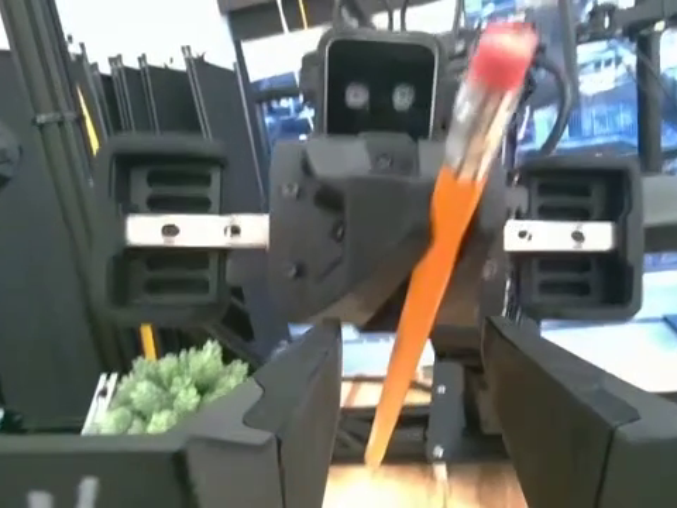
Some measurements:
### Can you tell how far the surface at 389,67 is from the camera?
17.8 cm.

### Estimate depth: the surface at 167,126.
256.6 cm.

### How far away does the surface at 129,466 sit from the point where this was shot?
3.6 cm.

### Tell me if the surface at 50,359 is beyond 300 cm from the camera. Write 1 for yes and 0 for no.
0

